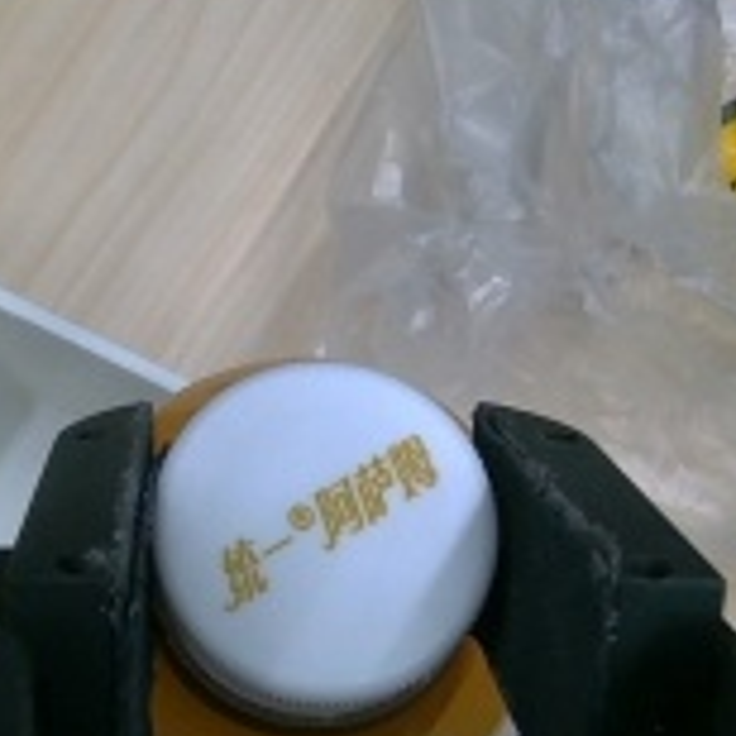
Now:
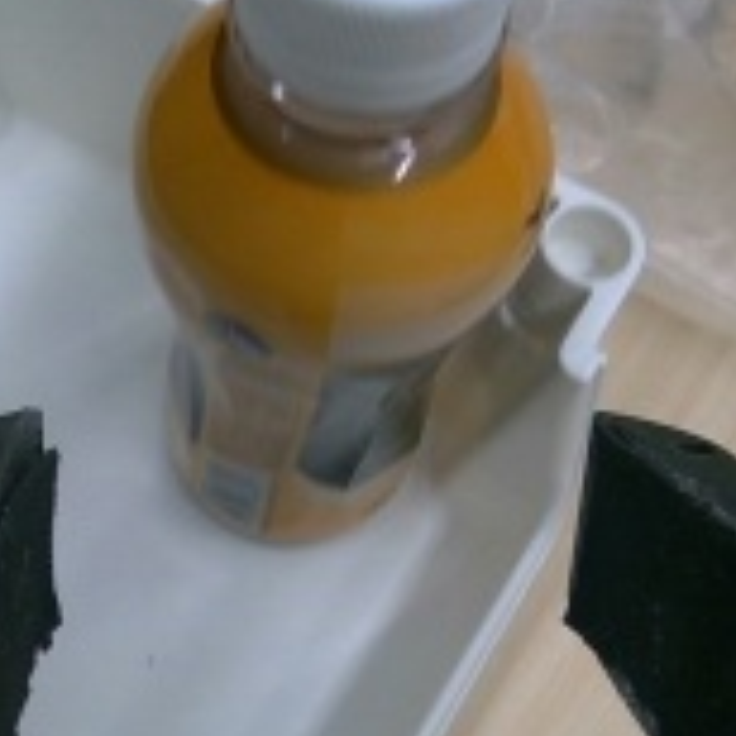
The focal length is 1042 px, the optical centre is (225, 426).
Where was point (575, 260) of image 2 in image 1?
hidden
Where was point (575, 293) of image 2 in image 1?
hidden
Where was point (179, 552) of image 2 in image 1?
out of view
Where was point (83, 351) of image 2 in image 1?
hidden
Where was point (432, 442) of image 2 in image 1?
hidden
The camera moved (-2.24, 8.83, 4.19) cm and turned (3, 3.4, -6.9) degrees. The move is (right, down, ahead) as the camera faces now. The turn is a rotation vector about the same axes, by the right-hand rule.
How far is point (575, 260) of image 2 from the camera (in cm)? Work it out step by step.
Same point in image 1: hidden, so can't triangulate
Estimated depth ≈ 19.2 cm
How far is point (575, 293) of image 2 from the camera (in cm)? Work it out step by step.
Same point in image 1: hidden, so can't triangulate
Estimated depth ≈ 18.9 cm
